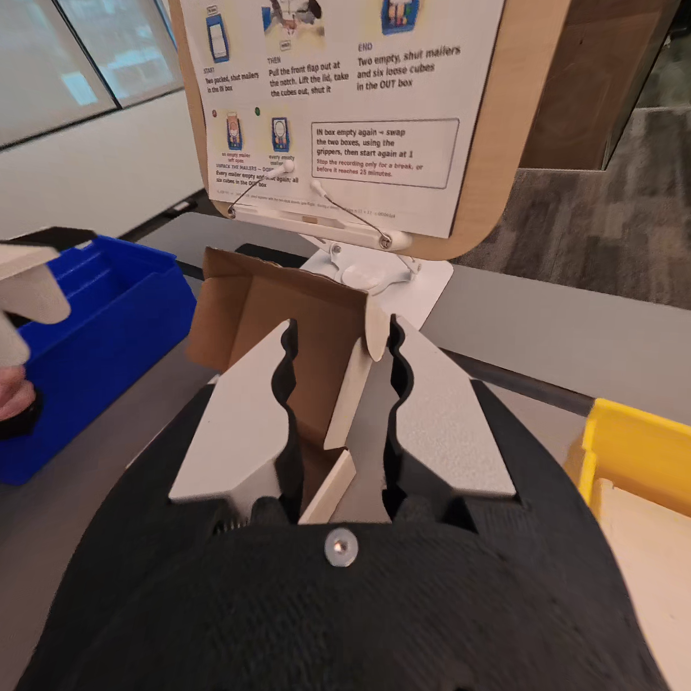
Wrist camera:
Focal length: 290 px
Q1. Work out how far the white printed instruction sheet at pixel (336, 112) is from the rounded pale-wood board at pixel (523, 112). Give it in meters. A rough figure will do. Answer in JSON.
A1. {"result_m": 0.14}

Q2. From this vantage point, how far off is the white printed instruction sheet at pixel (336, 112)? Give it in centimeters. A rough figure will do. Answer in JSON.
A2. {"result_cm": 23}

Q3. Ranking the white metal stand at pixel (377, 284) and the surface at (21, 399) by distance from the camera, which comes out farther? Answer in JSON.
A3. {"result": "white metal stand at pixel (377, 284)"}

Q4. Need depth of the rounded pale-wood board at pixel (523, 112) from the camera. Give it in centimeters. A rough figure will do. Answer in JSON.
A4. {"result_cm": 17}

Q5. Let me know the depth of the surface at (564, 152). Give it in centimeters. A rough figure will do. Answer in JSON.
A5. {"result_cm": 193}

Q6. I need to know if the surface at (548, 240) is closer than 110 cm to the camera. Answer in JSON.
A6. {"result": false}

